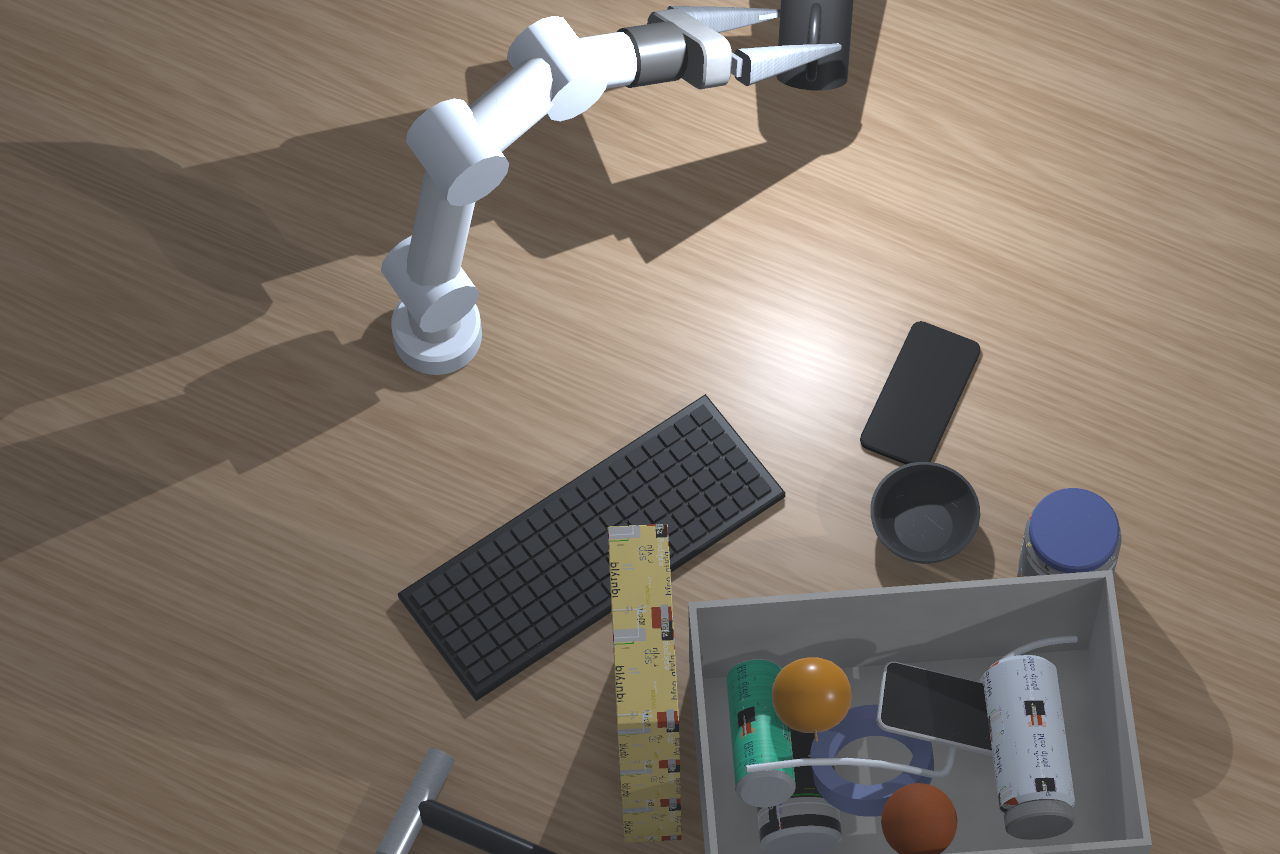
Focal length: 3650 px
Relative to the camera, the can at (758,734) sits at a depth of 3.2 m.
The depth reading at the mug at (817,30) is 3.5 m.
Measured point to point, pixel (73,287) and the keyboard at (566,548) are 0.6 m apart.
